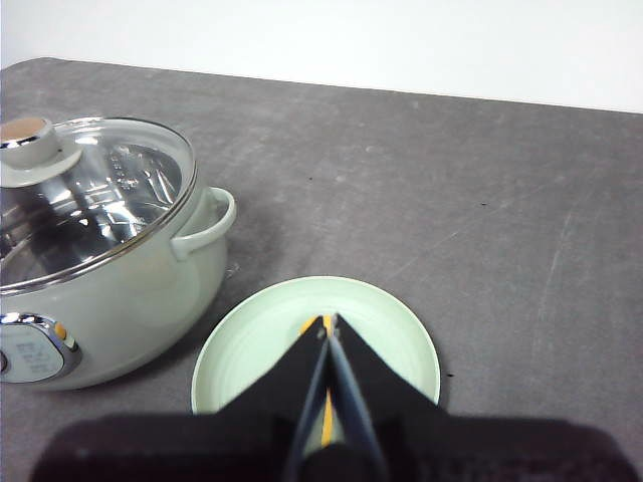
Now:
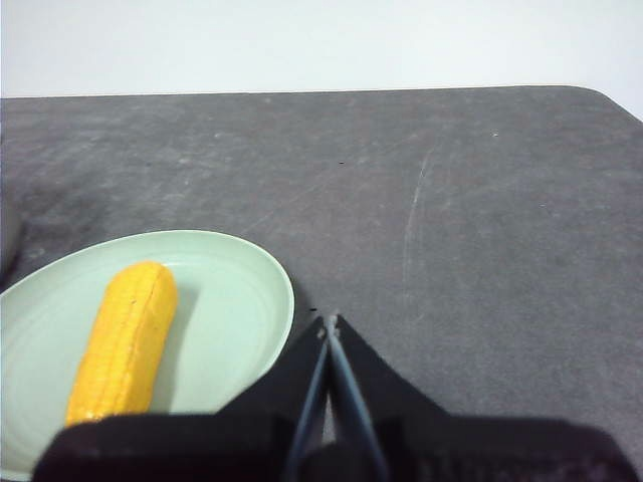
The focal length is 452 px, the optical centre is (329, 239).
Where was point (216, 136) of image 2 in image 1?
[367, 149]
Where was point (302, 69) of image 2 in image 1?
[455, 75]
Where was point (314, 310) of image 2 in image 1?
[451, 376]
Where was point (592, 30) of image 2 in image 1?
out of view
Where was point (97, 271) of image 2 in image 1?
[284, 304]
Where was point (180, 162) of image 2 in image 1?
[337, 180]
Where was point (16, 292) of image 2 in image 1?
[232, 318]
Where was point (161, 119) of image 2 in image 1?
[317, 120]
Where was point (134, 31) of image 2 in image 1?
[300, 25]
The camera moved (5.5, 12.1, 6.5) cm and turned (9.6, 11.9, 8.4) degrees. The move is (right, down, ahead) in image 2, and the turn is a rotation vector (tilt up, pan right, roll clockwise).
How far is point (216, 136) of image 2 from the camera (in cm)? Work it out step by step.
Same point in image 1: (367, 149)
Lens distortion: small
Without the rotation = (367, 149) rotated by (-9.6, -11.9, -8.4) degrees = (265, 228)
Disparity in y = 228 − 136 = 92 px
Pixels from centre = 228 − 239 = -11 px
Depth = (focal length × move down − pixels from centre × move ahead) ÷ disparity = (452 × 12.1 − (-11) × 6.5) ÷ 92 = (5469.2 − (-71.5)) ÷ 92 = 5540.7 ÷ 92 = 60.2 cm
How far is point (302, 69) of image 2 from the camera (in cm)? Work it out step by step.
Same point in image 1: (455, 75)
Lens distortion: small
Without the rotation = (455, 75) rotated by (-9.6, -11.9, -8.4) degrees = (337, 151)
Disparity in y = 151 − 69 = 82 px
Pixels from centre = 151 − 239 = -88 px
Depth = (focal length × move down − pixels from centre × move ahead) ÷ disparity = (452 × 12.1 − (-88) × 6.5) ÷ 82 = (5469.2 − (-572)) ÷ 82 = 6041.2 ÷ 82 = 73.7 cm
